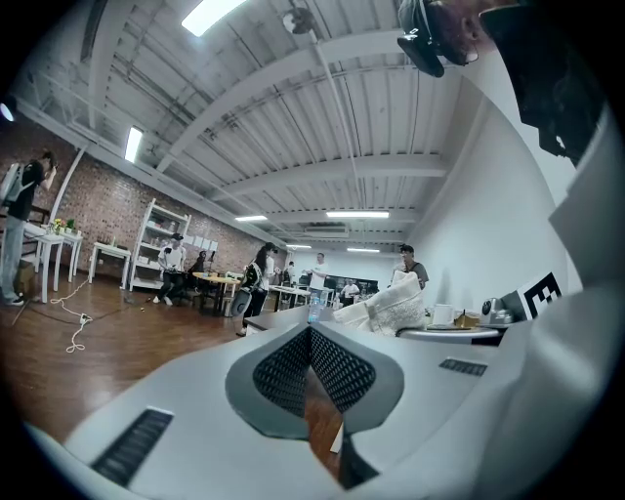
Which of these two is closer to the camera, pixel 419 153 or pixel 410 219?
pixel 419 153

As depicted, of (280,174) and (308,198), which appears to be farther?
(308,198)

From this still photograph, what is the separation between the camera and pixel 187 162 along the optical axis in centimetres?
241.9

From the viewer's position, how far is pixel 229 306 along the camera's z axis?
8.716 feet

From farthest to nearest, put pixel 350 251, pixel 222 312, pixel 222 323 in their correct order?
pixel 350 251 → pixel 222 312 → pixel 222 323

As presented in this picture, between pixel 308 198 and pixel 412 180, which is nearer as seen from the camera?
pixel 412 180

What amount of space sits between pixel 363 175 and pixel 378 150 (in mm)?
433

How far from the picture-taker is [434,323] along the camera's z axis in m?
1.02

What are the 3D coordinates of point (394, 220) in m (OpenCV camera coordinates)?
(2.000, -0.663, 3.254)

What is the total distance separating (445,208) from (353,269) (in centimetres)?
325.6

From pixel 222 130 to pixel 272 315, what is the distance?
8.697ft

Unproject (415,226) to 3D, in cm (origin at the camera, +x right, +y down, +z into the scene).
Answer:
(286.1, -59.2, 353.1)

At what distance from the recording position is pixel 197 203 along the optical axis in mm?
3516

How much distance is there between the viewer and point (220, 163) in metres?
2.50

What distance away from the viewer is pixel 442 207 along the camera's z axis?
2.06m

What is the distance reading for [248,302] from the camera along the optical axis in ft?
7.05

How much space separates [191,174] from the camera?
285.6 centimetres

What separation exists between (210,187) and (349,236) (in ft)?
14.84

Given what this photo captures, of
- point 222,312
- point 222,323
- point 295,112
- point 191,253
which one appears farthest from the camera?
point 191,253

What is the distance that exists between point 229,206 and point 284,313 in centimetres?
453.2

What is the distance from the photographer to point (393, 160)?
179.1 centimetres

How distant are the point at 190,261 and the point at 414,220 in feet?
19.62

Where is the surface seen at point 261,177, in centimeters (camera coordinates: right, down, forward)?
(-102.5, -145.1, 278.2)
